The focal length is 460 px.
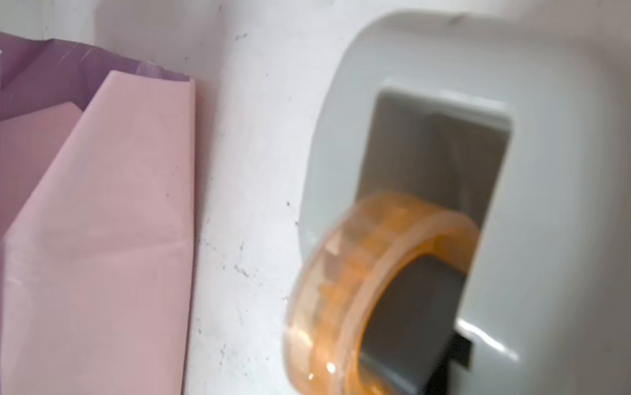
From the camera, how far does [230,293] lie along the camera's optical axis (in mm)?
196

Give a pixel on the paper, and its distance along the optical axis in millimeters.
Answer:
[81, 304], 182 millimeters

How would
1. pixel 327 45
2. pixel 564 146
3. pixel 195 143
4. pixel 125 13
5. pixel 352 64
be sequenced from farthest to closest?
pixel 125 13 > pixel 195 143 > pixel 327 45 > pixel 352 64 > pixel 564 146

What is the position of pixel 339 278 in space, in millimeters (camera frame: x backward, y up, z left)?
(-68, -12, -4)

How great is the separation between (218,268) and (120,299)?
4.1cm

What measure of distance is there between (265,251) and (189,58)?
92mm

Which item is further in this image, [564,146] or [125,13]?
[125,13]

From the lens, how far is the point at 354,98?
7.5cm

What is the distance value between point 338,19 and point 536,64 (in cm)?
9.9

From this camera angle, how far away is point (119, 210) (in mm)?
180

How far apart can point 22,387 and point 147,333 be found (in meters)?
0.049

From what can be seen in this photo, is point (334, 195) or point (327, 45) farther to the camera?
point (327, 45)

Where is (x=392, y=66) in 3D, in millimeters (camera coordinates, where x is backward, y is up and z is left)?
(-70, 18, -12)

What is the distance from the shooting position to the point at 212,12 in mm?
198

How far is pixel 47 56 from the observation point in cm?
27.8

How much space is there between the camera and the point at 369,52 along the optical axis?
7.4 cm

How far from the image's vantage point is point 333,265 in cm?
6.9

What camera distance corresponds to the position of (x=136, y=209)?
18.5 cm

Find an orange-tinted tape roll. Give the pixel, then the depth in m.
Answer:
(336,317), 0.067 m

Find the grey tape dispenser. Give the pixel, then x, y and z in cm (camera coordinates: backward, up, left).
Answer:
(582, 232), at (-5.0, -0.4, -3.1)
